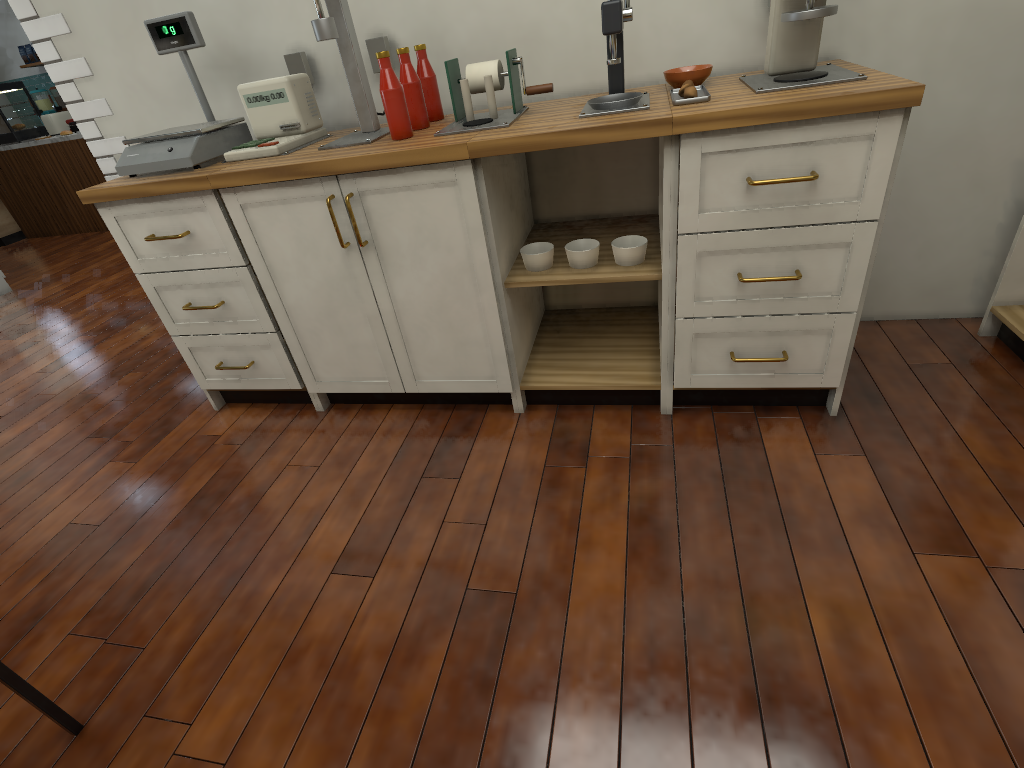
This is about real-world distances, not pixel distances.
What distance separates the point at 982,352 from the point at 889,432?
0.59 meters

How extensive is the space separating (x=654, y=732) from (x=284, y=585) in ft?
3.17

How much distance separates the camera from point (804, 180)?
1.22m

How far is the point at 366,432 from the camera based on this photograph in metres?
1.91

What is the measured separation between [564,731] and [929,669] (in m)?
0.71

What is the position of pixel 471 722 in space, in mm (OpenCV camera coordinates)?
(-81, 674, 1053)

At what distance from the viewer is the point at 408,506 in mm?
1573

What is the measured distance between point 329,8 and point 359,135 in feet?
1.11

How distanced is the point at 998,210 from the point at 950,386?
0.62 metres

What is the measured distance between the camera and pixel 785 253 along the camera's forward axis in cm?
136.1

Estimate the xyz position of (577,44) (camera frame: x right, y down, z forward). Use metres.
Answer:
(0.211, -1.094, 1.705)

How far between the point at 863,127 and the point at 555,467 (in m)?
1.14

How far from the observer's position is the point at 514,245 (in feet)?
5.72

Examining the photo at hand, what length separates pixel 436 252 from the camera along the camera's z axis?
1.56 m

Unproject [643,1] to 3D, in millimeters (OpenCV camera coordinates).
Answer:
(399, -1162, 1608)

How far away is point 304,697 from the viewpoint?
3.756 ft

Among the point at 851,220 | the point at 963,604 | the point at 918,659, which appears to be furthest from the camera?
the point at 851,220

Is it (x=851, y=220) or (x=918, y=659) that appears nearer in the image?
(x=918, y=659)

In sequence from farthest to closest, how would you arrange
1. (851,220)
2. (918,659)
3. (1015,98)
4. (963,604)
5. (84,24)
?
1. (84,24)
2. (1015,98)
3. (851,220)
4. (963,604)
5. (918,659)

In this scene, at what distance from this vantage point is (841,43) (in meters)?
1.57

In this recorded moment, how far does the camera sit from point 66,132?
198.46 inches

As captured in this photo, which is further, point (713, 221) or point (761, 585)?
point (713, 221)

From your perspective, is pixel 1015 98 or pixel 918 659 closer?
pixel 918 659
